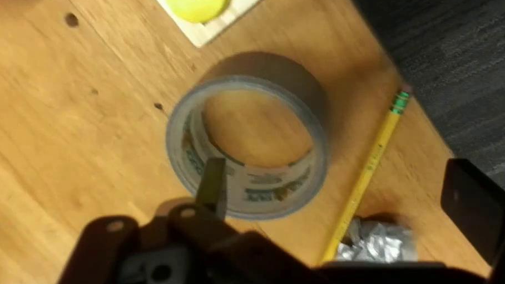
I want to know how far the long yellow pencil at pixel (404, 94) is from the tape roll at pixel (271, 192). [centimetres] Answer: Looks like 9.9 centimetres.
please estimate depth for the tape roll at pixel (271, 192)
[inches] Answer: It's 9.8 inches away.
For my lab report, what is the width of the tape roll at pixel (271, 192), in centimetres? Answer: Something like 9.4 centimetres.
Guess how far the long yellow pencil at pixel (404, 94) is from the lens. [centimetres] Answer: I'd estimate 24.1 centimetres.
